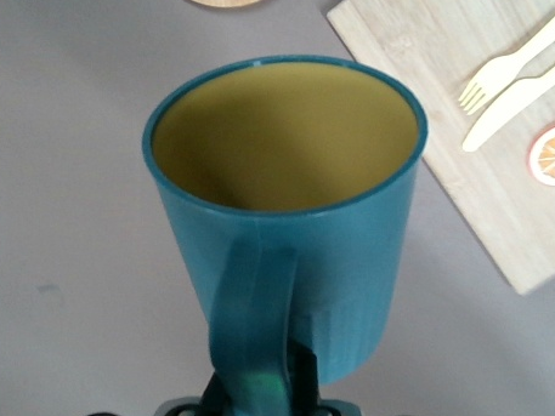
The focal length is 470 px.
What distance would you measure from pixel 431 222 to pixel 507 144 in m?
0.097

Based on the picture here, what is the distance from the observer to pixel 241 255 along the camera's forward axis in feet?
0.373

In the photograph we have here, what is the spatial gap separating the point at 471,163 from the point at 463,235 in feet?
0.261

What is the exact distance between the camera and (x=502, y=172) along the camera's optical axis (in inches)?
16.30

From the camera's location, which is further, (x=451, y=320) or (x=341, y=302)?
(x=451, y=320)

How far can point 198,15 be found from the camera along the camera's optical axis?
0.381 m

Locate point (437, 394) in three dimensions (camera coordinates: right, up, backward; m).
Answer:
(0.181, -0.212, -0.518)

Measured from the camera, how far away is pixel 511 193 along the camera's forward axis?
42.1 cm

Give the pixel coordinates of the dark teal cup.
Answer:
[286,205]

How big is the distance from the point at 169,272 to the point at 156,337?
0.078 meters

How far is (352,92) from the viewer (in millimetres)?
155

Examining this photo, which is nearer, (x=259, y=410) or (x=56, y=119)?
(x=259, y=410)

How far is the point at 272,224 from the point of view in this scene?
0.354ft

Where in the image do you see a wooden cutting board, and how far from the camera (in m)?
(511,107), 0.390 m

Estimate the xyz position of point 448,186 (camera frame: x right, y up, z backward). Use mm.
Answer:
(155, 20, -419)

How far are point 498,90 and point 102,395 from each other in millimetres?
492

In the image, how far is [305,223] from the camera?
108 millimetres

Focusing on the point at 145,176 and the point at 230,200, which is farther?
the point at 145,176

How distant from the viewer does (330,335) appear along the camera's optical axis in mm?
141
